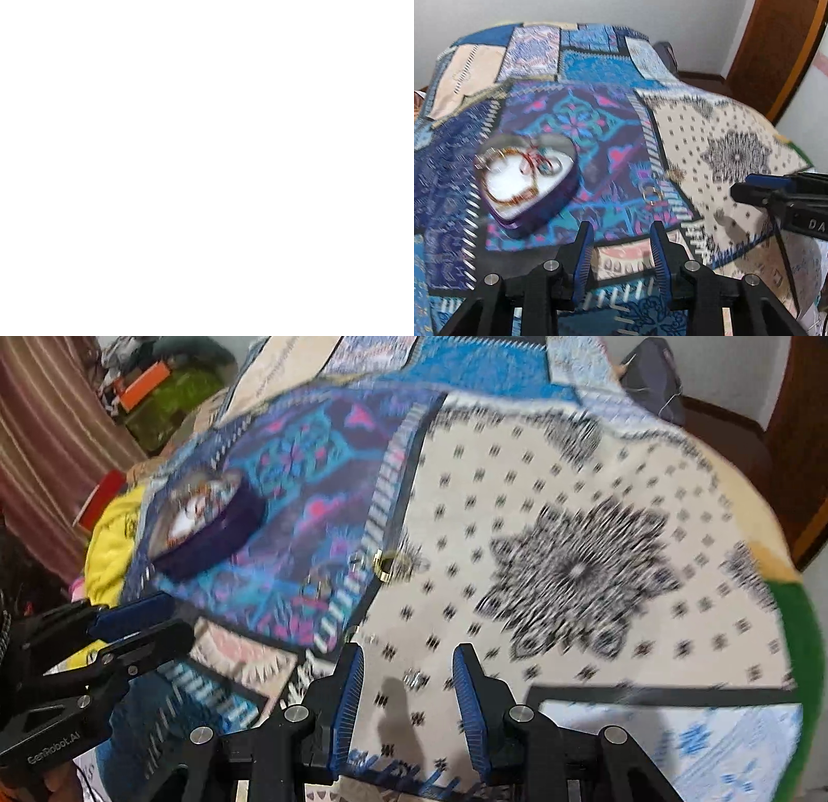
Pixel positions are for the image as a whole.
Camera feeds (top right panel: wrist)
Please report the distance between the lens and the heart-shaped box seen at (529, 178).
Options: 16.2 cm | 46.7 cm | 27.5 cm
16.2 cm
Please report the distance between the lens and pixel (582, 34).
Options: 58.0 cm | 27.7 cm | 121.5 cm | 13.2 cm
58.0 cm
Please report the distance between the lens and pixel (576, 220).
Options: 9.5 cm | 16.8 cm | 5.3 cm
16.8 cm
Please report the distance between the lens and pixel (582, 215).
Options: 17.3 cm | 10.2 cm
17.3 cm
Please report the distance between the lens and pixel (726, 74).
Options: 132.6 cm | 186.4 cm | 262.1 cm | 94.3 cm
186.4 cm
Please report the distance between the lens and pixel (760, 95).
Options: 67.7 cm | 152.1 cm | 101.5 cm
152.1 cm
